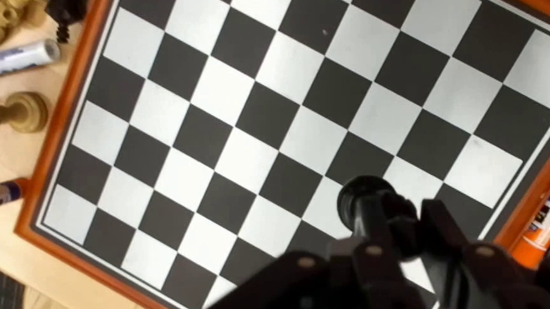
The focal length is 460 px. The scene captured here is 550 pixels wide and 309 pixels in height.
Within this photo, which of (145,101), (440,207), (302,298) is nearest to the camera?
(302,298)

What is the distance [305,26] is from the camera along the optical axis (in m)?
0.34

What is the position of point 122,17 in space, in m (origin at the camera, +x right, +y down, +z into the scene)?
(-0.116, -0.106, 0.380)

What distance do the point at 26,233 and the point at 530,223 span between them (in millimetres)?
429

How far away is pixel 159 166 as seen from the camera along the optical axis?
392 millimetres

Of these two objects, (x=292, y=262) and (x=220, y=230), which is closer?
(x=292, y=262)

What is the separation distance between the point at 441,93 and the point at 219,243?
8.35 inches

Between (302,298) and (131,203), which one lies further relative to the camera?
(131,203)

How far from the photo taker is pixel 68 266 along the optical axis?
17.74 inches

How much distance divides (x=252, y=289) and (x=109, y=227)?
337 millimetres

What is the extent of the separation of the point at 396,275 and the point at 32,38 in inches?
16.30

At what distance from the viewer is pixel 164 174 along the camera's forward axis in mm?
391

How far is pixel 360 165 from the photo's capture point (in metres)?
0.35

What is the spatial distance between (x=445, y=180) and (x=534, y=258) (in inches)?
3.43

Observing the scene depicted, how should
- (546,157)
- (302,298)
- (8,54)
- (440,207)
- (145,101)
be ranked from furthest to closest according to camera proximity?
1. (8,54)
2. (145,101)
3. (546,157)
4. (440,207)
5. (302,298)

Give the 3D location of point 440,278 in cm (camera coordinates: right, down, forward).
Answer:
(5.2, 3.9, 14.0)

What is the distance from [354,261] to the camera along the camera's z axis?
4.68 inches

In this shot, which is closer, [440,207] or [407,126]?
[440,207]

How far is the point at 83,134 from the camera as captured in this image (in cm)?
40.5

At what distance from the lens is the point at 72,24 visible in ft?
1.31

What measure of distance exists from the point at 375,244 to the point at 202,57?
273 millimetres

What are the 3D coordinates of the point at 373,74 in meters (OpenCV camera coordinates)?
(0.071, -0.058, 0.333)

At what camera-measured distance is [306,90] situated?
0.35 meters
